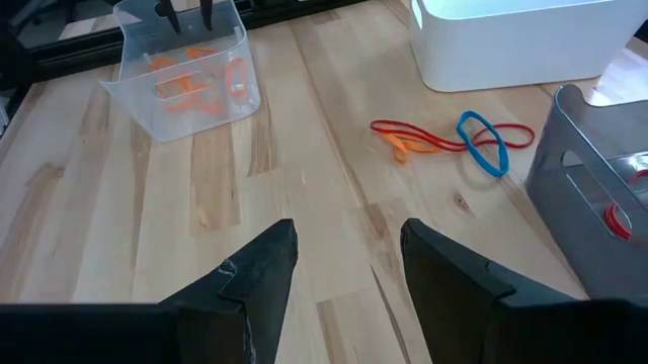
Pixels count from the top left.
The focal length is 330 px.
left/right shift for the white basket at pixel (526, 40)	right by 17 cm
the white basket at pixel (526, 40) vert. offset from the gripper axis, wrist cam	up by 7 cm
jaw tips to the white basket at pixel (526, 40) forward along the tool axis	22 cm
